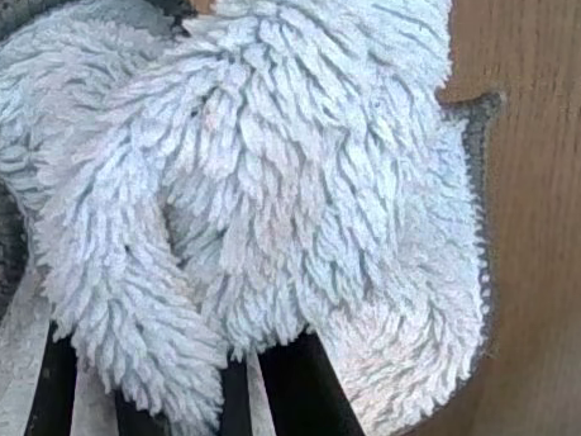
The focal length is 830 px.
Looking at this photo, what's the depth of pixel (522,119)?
Roughly 49.2 cm from the viewpoint.
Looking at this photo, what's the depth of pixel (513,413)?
Roughly 56.9 cm from the viewpoint.
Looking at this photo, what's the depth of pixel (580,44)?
Roughly 48.2 cm from the viewpoint.
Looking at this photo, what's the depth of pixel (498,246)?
Roughly 52.1 cm from the viewpoint.
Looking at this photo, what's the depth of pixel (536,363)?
Roughly 55.6 cm from the viewpoint.
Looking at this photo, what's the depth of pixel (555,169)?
Roughly 50.7 cm from the viewpoint.
